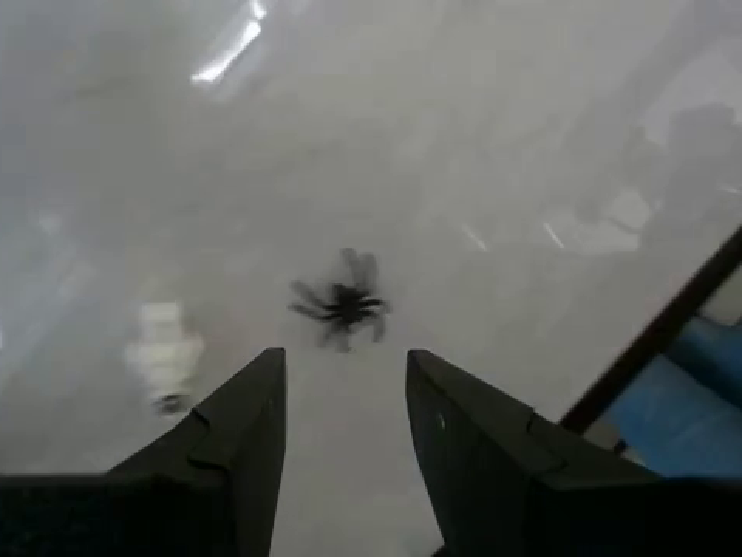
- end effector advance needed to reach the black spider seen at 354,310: 2.2 in
